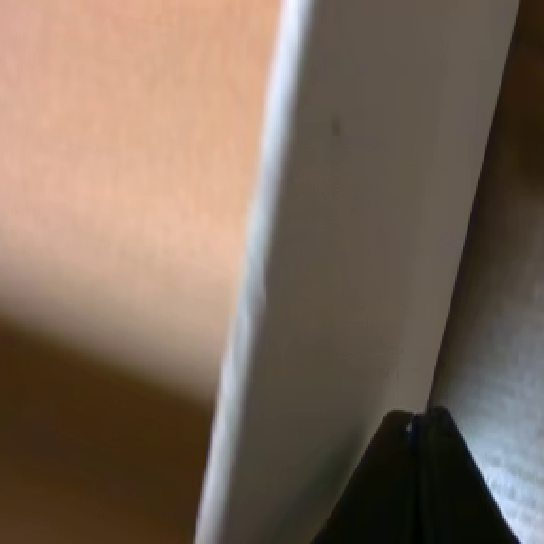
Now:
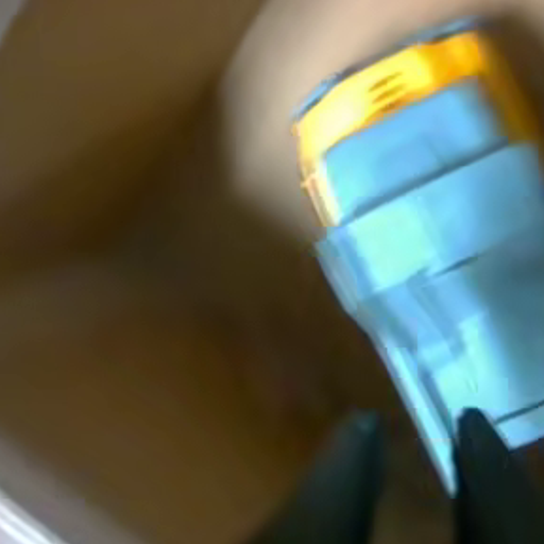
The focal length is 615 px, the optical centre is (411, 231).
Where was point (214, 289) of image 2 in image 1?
out of view
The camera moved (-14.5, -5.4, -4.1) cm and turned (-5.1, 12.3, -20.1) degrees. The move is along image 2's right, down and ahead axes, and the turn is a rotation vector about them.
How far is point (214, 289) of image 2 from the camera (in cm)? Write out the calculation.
In image 1: out of view, so can't triangulate
Estimated depth ≈ 20.9 cm
